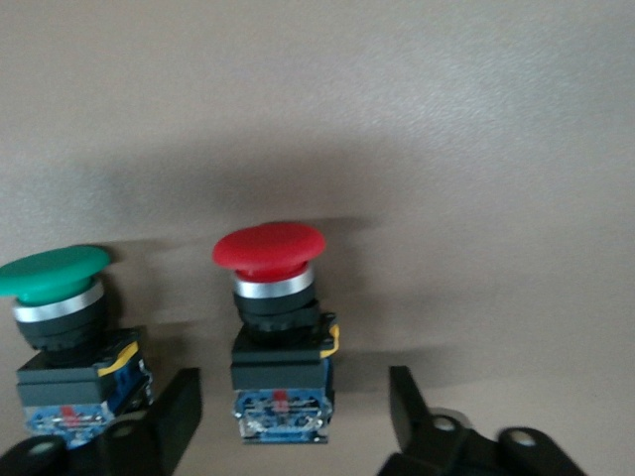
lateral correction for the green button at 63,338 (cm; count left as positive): +8
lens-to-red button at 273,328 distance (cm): 13
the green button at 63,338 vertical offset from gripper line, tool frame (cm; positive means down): -3
